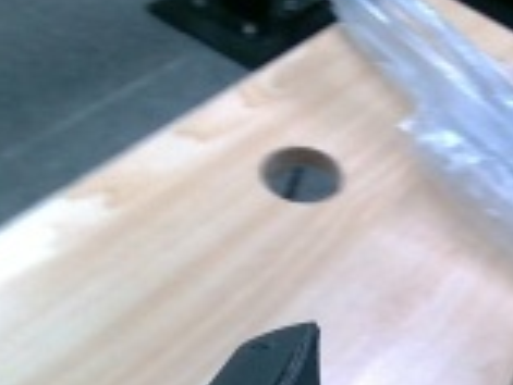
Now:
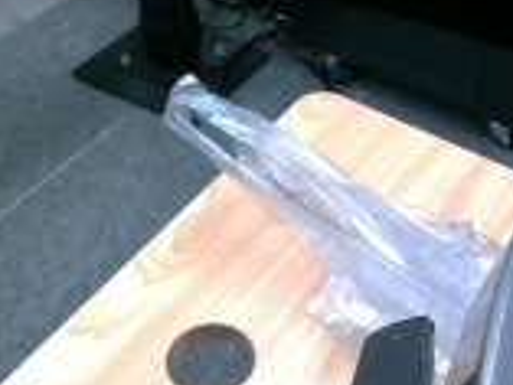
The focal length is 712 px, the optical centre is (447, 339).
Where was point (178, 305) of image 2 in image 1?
[275, 126]
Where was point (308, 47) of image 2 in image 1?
hidden
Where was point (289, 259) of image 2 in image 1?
[380, 110]
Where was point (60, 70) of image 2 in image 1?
[135, 2]
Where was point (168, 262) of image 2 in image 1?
[268, 93]
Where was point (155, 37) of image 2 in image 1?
out of view
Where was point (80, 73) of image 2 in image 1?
[154, 8]
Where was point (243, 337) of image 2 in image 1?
[334, 163]
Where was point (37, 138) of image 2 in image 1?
[105, 61]
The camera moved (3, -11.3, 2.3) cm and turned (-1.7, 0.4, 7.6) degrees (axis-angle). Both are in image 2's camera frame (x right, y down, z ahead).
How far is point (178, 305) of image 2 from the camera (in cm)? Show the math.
In image 1: (275, 126)
Lens distortion: small
Corrected for the turn = (275, 126) rotated by (1.7, -0.4, -7.6) degrees = (240, 128)
Disparity in y = 128 - 305 = -177 px
Pixels from centre = 128 - 339 = -211 px
Depth = (focal length × move down - pixels from centre × move ahead) / disparity = (712 × (-11.3) - (-211) × 2.3) / (-177) = (-8045.6 - (-485.3)) / (-177) = -7560.3 / (-177) = 42.7 cm
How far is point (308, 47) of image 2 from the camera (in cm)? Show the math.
In image 1: hidden, so can't triangulate
Depth by eye ≈ 153.7 cm
